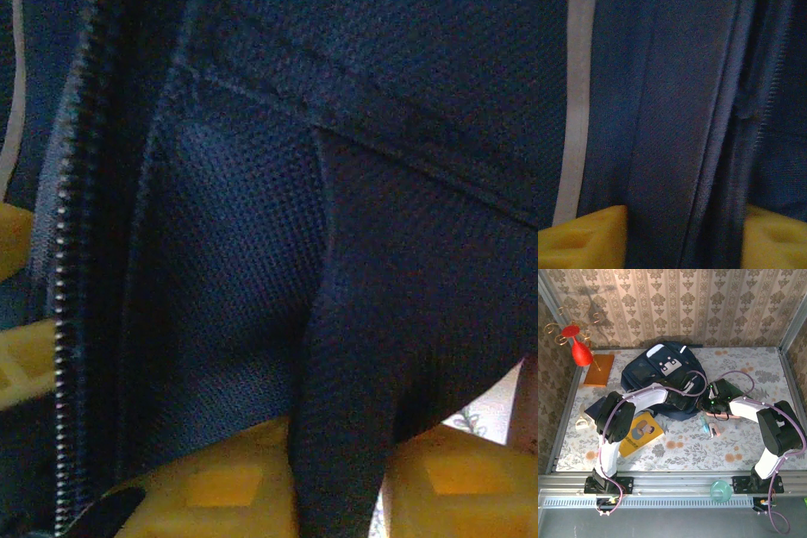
> How much space is there between your fingertips and the zip at 71,271 in inches?
2.3 inches
